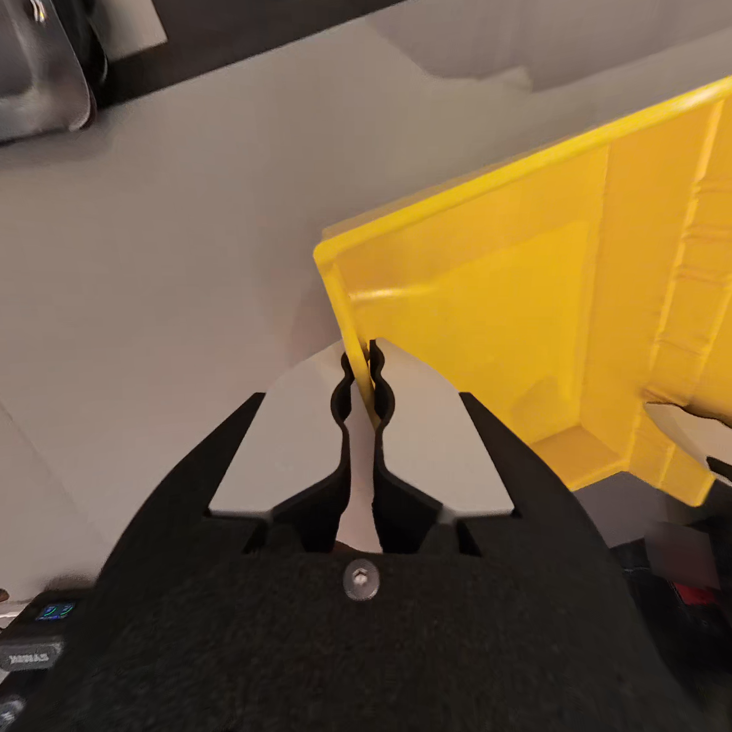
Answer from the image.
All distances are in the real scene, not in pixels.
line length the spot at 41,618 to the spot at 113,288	39 cm.
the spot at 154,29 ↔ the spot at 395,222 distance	27 cm.
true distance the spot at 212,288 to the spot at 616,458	38 cm.
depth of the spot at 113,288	26 cm.
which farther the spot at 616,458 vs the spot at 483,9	The spot at 616,458.
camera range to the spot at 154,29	21 cm.
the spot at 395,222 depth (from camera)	11 cm.
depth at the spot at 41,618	35 cm.
